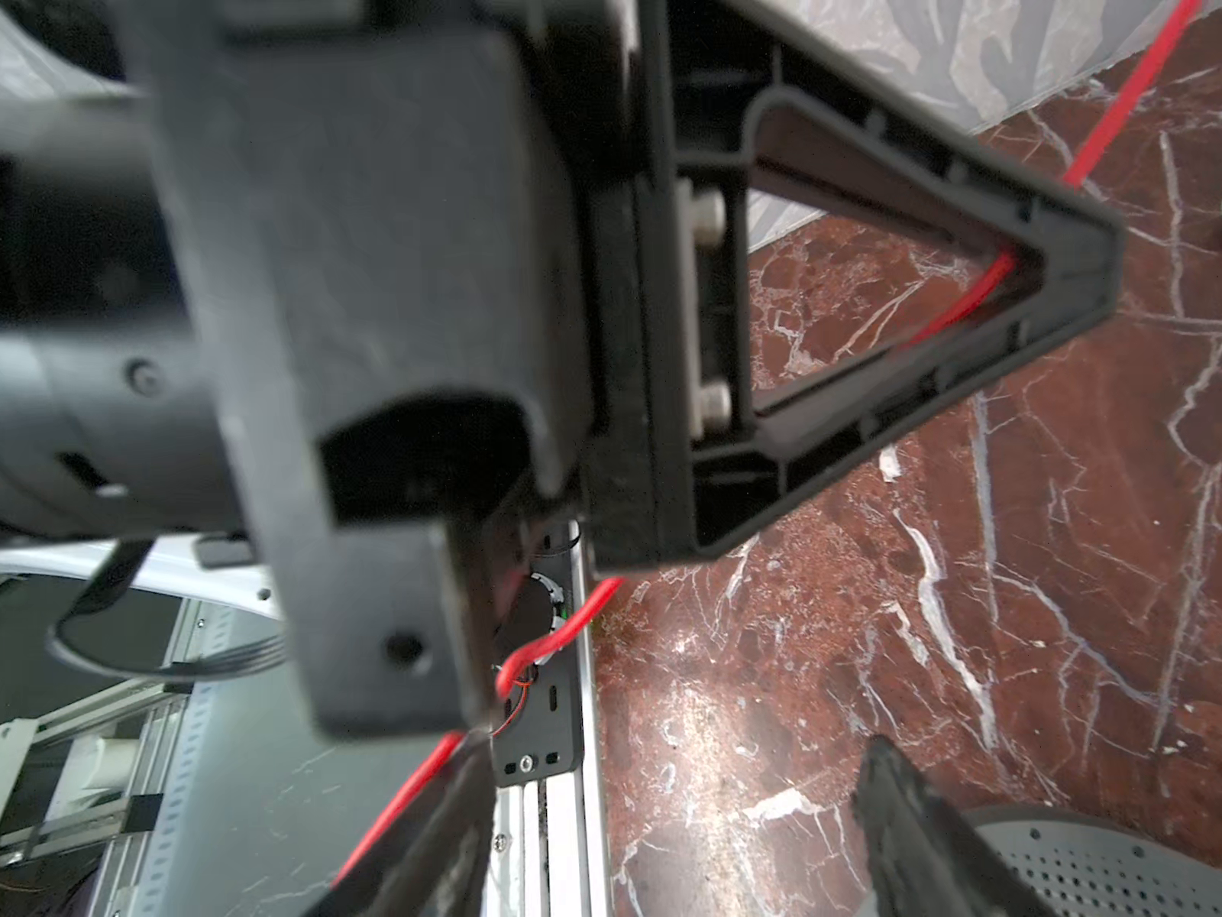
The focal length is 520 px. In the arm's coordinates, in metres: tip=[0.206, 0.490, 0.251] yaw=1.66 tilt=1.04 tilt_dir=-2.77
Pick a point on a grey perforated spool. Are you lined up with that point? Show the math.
Grey perforated spool: pixel (1098, 873)
Where the gripper would land if lowered straight down: (850, 762)
Gap right in the picture: about 0.089 m
Gap up in the picture: about -0.033 m
Picture right, in the arm's axes = (cos(yaw), sin(yaw)) = (cos(1.66), sin(1.66)) = (-0.089, 0.996)
Picture up, in the arm's axes = (-sin(yaw), cos(yaw)) = (-0.996, -0.089)
Move = gap right * picture right + gap up * picture up = 0.089 * (-0.089, 0.996) + (-0.033) * (-0.996, -0.089) = (0.025, 0.092) m
New position = tip + move = (0.206, 0.490) + (0.025, 0.092) = (0.231, 0.582) m
Length of the move = sqrt(0.025^2 + 0.092^2) = 0.095 m
Lined up (within 0.02 m)? 0.095 >= 0.02, so no
